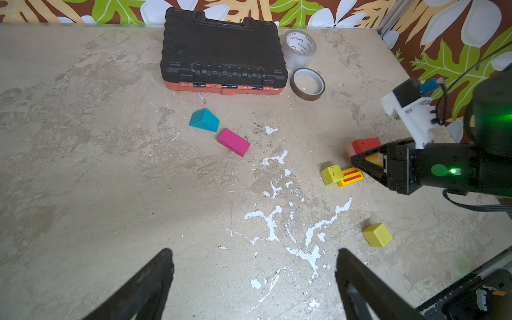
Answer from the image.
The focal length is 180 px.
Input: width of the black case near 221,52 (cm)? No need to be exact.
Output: That'd be about 17 centimeters.
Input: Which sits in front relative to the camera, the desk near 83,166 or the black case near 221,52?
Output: The nearer one is the desk.
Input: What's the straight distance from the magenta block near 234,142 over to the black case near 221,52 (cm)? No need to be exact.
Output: About 18 centimeters apart.
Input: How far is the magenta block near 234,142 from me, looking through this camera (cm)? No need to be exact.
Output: The camera is 36 centimeters from the magenta block near 234,142.
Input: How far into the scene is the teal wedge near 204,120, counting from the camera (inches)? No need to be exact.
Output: Looks like 14 inches.
